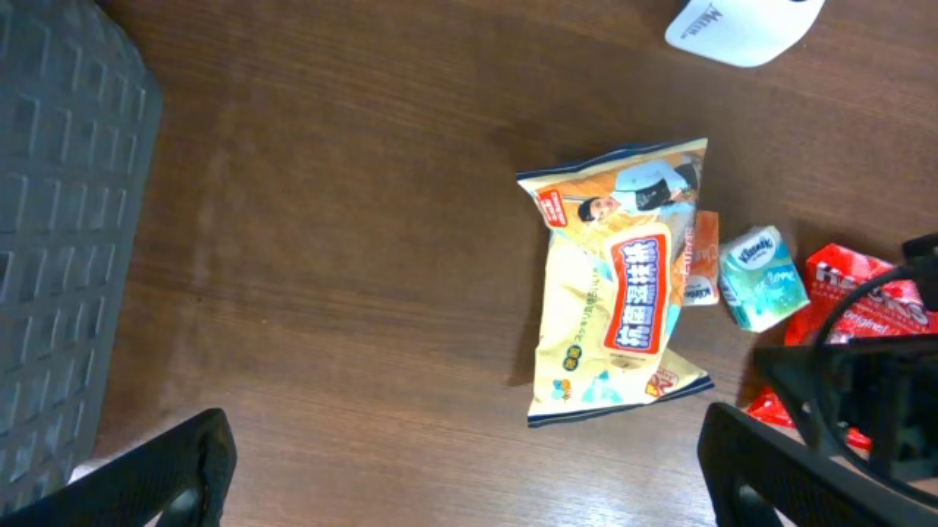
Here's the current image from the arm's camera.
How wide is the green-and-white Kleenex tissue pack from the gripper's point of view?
around 0.059 meters
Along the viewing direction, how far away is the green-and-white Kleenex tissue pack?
around 0.380 meters
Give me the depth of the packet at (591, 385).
around 0.341 meters
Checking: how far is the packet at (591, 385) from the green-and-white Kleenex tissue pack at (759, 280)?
around 0.168 meters
